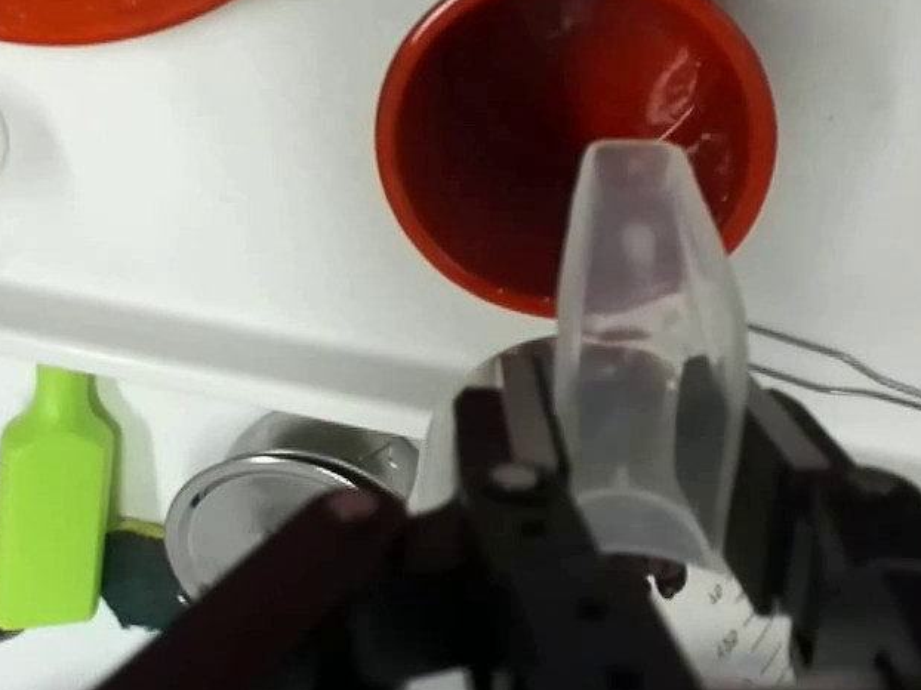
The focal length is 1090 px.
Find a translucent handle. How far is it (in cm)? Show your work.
Pixel: (637, 264)
Opposite edges: (554, 346), (746, 357)
Size in the image = √((746 - 554)² + (357 - 346)²) = 192 px
Physical size ≈ 2.6 cm
Distance from the camera = focal length × physical size / size in the image = 1090 × 2.6 / 192 = 14.8 cm
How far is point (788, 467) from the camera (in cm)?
12.9
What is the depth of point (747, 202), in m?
0.251
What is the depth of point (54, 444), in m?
0.411
